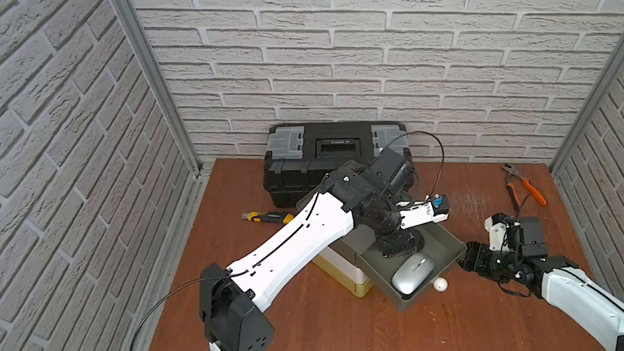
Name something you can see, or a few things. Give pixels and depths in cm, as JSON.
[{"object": "orange handled pliers", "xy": [510, 175], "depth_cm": 120.7}, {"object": "yellow black utility knife", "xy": [256, 216], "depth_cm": 108.7}]
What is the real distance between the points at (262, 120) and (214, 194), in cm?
27.5
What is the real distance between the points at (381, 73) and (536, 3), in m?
0.40
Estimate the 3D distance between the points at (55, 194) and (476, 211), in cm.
100.7
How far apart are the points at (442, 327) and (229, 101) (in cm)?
84.3
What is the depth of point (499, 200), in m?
1.15
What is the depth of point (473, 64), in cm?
99.5
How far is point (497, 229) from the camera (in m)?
0.84
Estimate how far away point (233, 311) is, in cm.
45.4
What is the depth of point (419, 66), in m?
1.00
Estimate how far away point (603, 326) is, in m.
0.50
